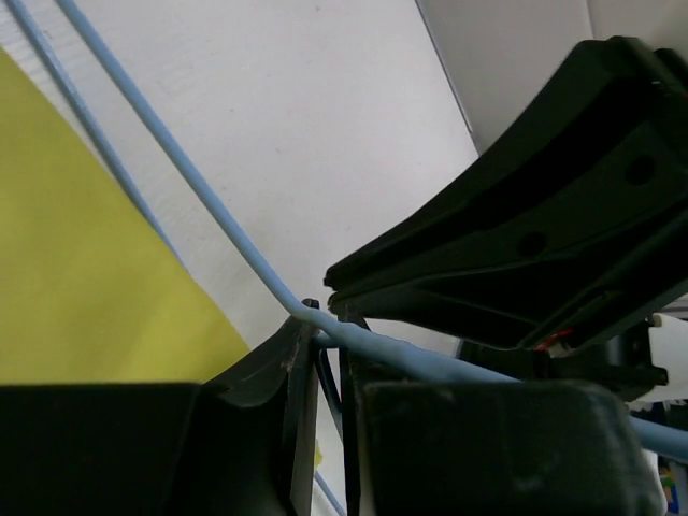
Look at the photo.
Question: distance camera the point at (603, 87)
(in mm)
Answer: The camera is 106 mm from the point at (603, 87).

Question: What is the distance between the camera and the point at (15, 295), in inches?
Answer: Roughly 5.3 in.

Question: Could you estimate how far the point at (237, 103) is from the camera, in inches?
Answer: Close to 9.3 in.

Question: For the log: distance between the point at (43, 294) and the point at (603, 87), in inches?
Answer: The distance is about 7.1 in.

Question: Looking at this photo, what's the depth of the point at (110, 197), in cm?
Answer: It's about 16.7 cm away.

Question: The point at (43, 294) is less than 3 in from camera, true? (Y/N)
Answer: N

